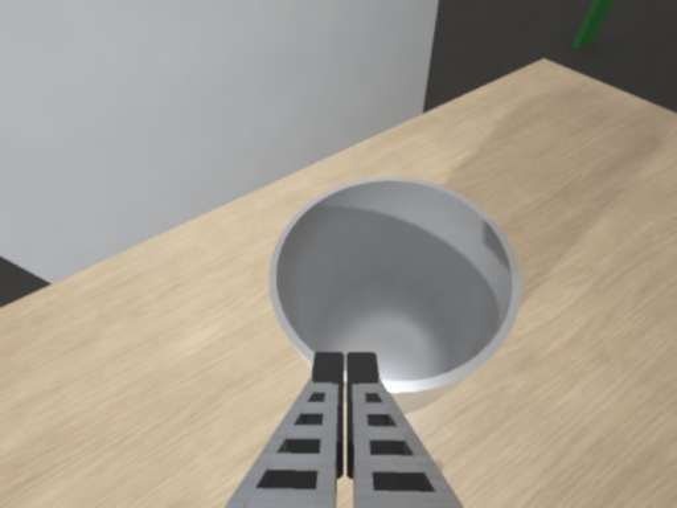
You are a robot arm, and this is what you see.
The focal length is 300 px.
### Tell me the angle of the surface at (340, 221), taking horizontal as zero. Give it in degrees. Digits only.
90

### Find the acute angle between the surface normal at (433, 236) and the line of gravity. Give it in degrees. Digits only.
89

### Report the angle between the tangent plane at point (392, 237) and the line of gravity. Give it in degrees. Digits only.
1

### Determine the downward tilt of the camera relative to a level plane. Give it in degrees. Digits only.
56

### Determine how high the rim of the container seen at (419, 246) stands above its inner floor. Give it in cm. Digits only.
12.2

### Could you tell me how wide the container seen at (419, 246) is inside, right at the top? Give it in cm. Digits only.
11.7

